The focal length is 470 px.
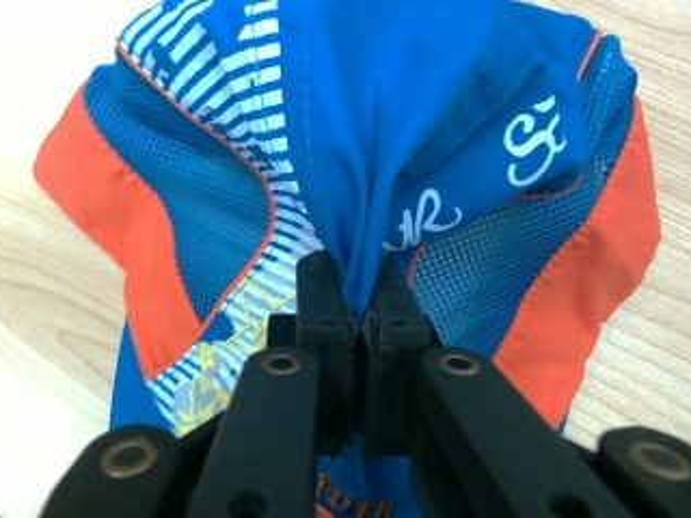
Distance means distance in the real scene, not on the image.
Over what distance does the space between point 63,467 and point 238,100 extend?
0.150 m

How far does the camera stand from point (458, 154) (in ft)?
0.365

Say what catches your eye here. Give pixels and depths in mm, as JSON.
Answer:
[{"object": "blue cap", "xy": [409, 141], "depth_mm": 98}]

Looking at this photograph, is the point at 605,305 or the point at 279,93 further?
the point at 605,305

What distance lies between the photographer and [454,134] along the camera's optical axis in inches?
4.24

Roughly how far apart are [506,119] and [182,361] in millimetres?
114

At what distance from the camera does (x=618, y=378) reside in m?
0.175

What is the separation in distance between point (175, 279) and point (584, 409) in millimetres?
148

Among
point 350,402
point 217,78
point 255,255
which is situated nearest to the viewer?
point 350,402

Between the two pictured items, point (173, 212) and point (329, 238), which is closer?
point (329, 238)

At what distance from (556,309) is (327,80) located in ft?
0.360

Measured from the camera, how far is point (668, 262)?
179 millimetres

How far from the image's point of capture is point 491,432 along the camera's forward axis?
59mm

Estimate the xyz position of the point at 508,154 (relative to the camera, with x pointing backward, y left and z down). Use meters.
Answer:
(-0.113, -0.038, -0.024)

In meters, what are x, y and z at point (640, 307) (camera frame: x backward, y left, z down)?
(-0.177, -0.105, 0.017)

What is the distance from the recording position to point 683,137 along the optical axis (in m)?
0.183

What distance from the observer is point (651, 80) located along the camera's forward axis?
0.603 feet

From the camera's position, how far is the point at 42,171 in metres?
0.151
